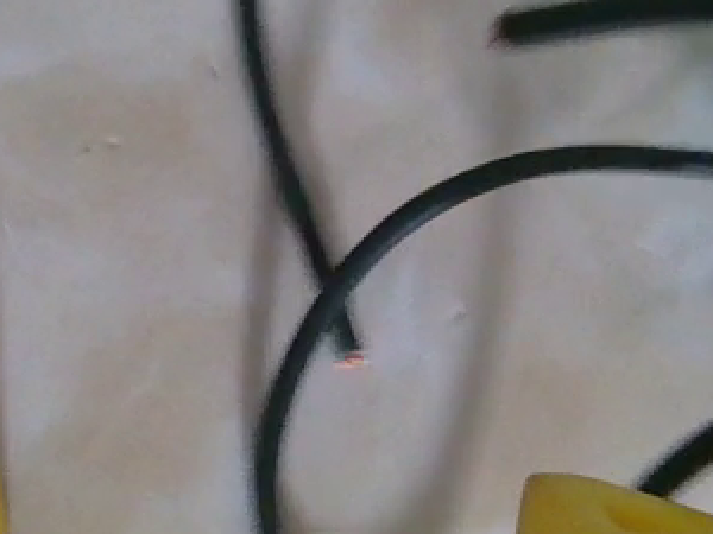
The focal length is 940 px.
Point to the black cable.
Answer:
(279, 409)

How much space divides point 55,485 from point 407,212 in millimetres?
54

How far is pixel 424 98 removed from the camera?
5.00 inches

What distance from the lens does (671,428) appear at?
0.446 feet

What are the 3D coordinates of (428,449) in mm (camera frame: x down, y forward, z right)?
(22, 119, 9)

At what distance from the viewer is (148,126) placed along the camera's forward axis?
0.358 feet

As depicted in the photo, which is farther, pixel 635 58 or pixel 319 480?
pixel 635 58

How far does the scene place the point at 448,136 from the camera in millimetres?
128

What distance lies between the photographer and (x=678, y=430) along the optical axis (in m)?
0.136

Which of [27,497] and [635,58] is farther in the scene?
[635,58]

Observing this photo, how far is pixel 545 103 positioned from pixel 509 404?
1.69 inches

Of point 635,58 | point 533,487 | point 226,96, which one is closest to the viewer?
point 533,487

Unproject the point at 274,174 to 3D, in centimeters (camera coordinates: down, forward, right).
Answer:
(-1.2, 11.5, -1.0)

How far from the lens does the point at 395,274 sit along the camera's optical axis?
4.75 inches

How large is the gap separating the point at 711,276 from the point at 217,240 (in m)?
0.076

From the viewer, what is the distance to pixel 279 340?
4.43 inches

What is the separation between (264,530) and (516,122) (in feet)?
0.214

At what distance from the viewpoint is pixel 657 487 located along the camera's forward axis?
0.131 metres
